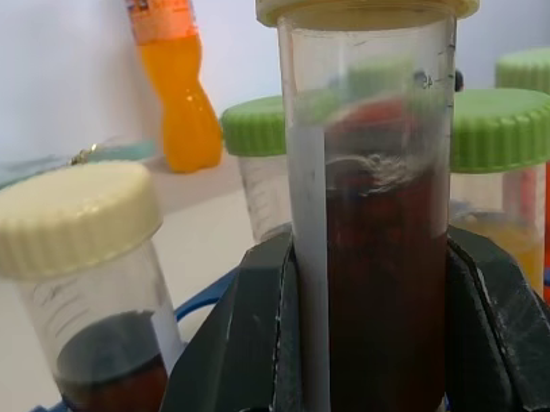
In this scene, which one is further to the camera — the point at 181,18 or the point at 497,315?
the point at 181,18

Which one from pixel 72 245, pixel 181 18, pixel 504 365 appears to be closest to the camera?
pixel 504 365

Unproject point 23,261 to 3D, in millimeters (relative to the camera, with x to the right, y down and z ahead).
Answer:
(-49, 11, 108)

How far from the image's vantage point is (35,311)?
11.9 centimetres

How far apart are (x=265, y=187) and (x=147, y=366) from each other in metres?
0.065

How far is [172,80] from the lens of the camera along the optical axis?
0.531 m

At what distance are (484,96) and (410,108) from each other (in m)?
0.068

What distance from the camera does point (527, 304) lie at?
67 millimetres

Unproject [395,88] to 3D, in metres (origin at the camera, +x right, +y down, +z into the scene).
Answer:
(0.017, -0.016, 0.073)

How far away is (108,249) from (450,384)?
0.071 metres

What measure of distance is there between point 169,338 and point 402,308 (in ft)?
0.252

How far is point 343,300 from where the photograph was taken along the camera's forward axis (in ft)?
0.254

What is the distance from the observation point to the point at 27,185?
12.3 centimetres

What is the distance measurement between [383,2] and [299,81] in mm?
16

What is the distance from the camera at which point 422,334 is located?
0.078 m

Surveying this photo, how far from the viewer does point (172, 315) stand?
5.41 inches

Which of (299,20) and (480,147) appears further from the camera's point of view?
(480,147)

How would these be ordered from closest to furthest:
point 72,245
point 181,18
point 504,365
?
point 504,365, point 72,245, point 181,18

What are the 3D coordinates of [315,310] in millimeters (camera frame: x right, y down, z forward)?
(6, 16, 81)

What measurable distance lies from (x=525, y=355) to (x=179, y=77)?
0.509 m

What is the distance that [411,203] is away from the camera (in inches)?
2.94

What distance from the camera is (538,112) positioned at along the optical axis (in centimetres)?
11.5

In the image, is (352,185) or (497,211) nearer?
(352,185)
